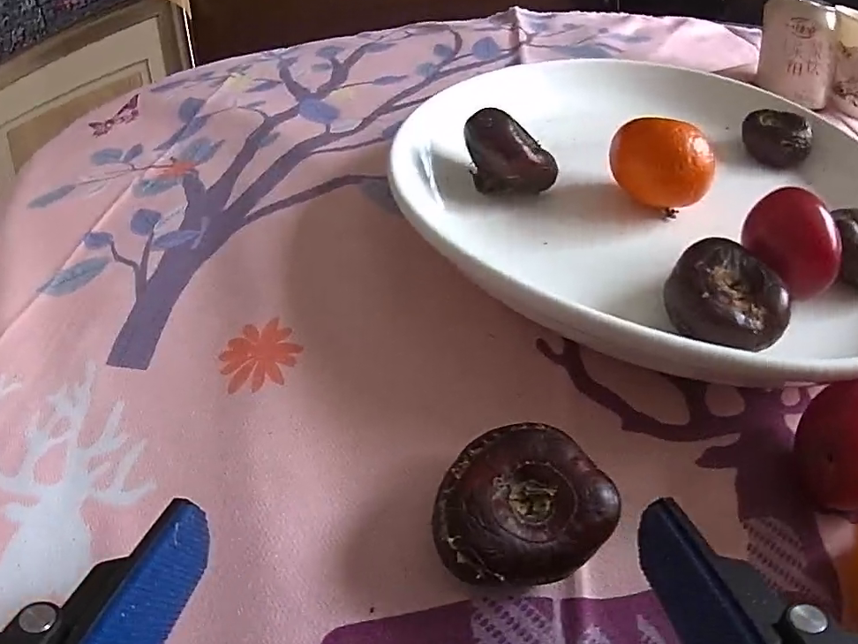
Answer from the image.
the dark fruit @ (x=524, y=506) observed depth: 5 inches.
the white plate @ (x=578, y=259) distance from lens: 8 inches.
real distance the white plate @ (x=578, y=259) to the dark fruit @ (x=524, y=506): 4 inches.
